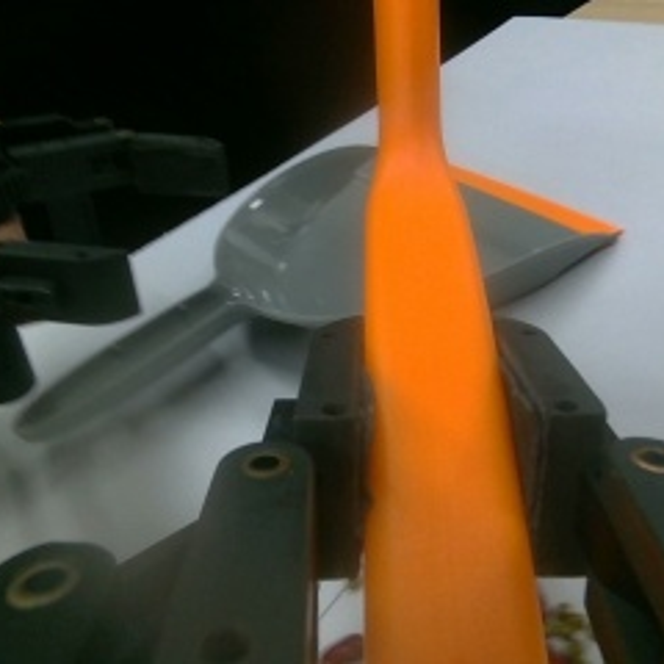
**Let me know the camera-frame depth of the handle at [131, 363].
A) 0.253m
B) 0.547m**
A) 0.253m

